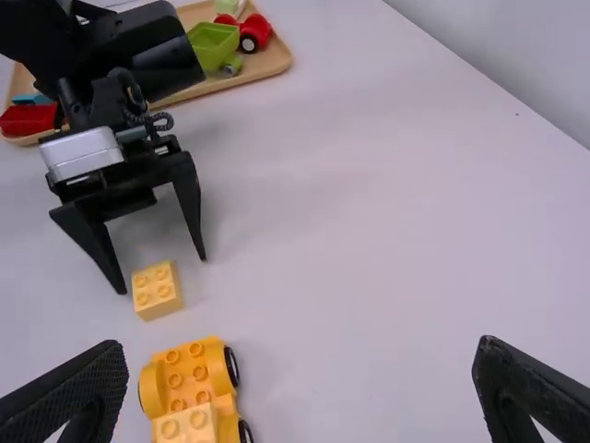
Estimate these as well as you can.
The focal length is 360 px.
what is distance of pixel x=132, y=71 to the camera ~28.2 centimeters.
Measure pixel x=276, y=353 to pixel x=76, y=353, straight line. ~15.3 centimeters.
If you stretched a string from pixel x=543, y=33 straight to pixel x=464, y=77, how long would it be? ~8.7 centimeters.
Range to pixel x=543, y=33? ~38.6 centimeters.
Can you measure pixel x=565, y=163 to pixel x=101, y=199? ~42.3 centimeters.
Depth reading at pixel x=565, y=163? ~34.9 centimeters.
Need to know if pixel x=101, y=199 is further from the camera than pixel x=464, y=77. No.
